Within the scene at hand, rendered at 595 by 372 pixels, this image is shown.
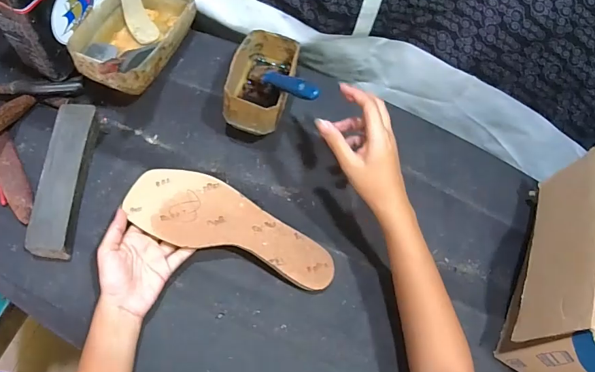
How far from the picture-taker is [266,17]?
72.0 cm

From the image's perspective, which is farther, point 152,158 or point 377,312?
point 152,158

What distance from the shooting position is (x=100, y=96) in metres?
0.552

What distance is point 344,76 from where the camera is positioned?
2.721ft

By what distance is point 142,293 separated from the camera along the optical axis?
396 mm

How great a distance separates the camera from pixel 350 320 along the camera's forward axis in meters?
0.463

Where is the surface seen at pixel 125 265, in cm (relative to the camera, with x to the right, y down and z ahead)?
(-17.3, 8.1, 39.7)

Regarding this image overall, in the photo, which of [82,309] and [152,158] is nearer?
[82,309]

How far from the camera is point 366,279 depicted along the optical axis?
487mm

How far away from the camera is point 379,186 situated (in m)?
0.412

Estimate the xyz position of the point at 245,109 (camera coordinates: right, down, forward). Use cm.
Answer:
(-6.0, -9.1, 49.2)

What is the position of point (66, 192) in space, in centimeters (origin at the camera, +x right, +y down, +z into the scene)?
(-26.2, 0.6, 42.7)

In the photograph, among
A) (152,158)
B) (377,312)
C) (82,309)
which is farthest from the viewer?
(152,158)

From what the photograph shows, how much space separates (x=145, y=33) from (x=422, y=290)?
0.510 metres

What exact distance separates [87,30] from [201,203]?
30.3 centimetres

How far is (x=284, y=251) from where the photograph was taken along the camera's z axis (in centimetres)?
45.1

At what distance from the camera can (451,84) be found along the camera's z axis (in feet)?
2.476

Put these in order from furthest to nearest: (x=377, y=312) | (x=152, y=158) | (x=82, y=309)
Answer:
1. (x=152, y=158)
2. (x=377, y=312)
3. (x=82, y=309)

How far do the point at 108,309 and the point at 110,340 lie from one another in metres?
0.032

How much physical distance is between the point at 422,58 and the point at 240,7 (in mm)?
347

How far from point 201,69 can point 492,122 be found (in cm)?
57.4

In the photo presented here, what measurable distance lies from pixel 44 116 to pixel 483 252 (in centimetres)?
64.8
